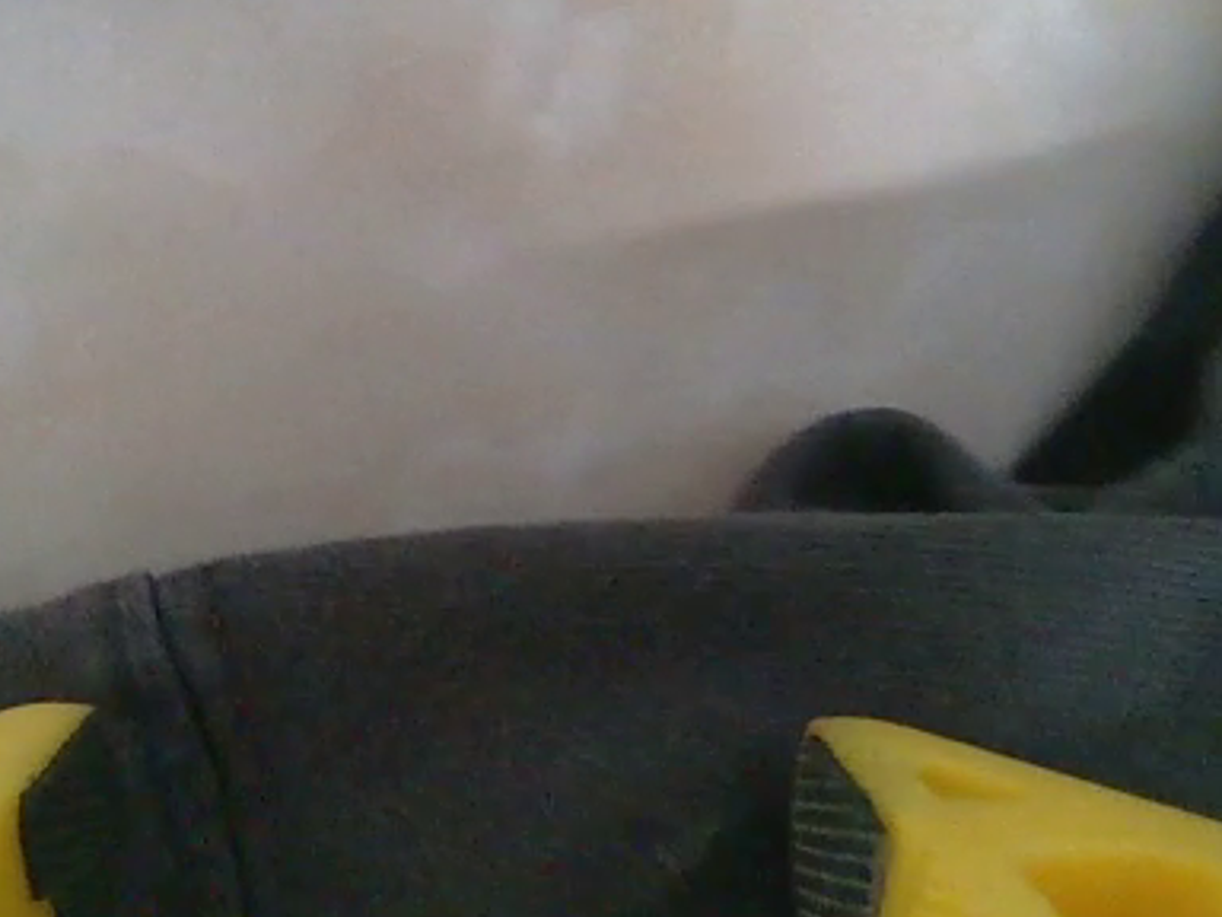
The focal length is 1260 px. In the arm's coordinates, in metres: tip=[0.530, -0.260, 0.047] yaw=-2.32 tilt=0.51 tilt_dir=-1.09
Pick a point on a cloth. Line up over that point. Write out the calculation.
Cloth: pixel (405, 800)
Going straight down, the gripper lands at: (443, 757)
Gap right in the image ≈ -0.004 m
Gap up in the image ≈ -0.003 m
Image right, in the arm's axes = (cos(yaw), sin(yaw)) = (cos(-2.32), sin(-2.32)) = (-0.681, -0.732)
Image up, in the arm's axes = (-sin(yaw), cos(yaw)) = (0.732, -0.681)
Move = gap right · image right + gap up · image up = -0.004 · (-0.681, -0.732) + (-0.003) · (0.732, -0.681) = (0.001, 0.005) m
Goal = tip + move = (0.530, -0.260) + (0.001, 0.005) = (0.531, -0.255) m
Distance to move = √(0.001² + 0.005²) = 0.005 m
Lined up before the move (within 0.02 m)? 0.005 < 0.02, so yes
